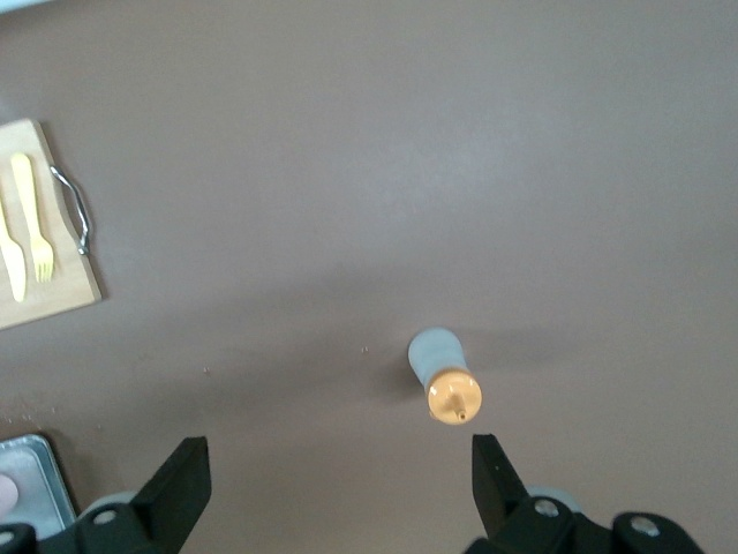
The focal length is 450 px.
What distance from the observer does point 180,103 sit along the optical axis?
0.558 metres

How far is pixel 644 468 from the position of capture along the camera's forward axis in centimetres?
61.4

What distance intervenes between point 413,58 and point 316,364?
40.9cm

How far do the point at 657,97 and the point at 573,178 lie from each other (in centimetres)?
14.0

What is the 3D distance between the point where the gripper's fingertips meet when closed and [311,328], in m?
0.435

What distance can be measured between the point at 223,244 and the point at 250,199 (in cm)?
6.9

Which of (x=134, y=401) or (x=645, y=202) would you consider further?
(x=134, y=401)

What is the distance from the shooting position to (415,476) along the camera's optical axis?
620mm

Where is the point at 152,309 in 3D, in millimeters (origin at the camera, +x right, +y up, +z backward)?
(-293, -41, -594)

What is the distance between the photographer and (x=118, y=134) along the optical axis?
1.850ft

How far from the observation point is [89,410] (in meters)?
0.613

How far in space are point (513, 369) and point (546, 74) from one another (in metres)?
0.379

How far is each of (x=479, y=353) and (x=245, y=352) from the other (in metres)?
0.314

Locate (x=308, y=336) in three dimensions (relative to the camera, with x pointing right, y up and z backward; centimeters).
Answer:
(-8.4, -7.7, -59.5)

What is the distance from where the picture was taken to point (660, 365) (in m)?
0.594

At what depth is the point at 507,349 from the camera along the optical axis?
1.948ft

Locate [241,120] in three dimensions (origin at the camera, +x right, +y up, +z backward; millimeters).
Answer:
(-164, 199, -559)

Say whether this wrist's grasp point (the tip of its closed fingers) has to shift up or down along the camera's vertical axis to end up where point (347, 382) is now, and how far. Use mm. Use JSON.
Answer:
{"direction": "down", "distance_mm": 80}

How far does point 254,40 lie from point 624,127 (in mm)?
473

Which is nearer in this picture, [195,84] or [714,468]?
[195,84]

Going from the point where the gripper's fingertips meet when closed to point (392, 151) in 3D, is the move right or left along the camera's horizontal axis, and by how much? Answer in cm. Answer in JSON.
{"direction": "right", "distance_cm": 3.7}

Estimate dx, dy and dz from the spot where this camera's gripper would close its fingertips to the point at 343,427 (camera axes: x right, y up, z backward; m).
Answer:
(-0.029, -0.144, -0.447)

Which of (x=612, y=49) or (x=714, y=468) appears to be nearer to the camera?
(x=612, y=49)

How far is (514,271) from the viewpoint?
580 mm

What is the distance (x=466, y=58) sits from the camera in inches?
21.51
